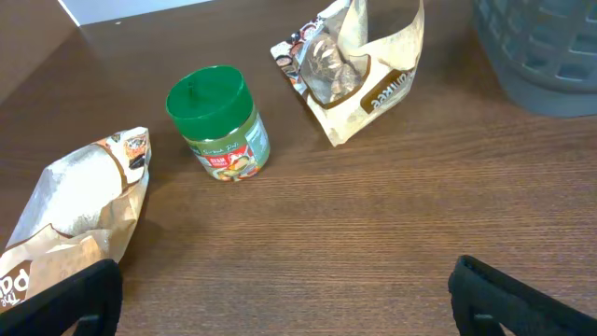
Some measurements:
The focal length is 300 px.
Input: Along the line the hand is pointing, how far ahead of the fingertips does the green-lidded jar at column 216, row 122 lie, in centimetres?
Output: around 14.8 centimetres
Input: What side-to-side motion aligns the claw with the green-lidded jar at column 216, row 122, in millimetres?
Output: left by 61 millimetres
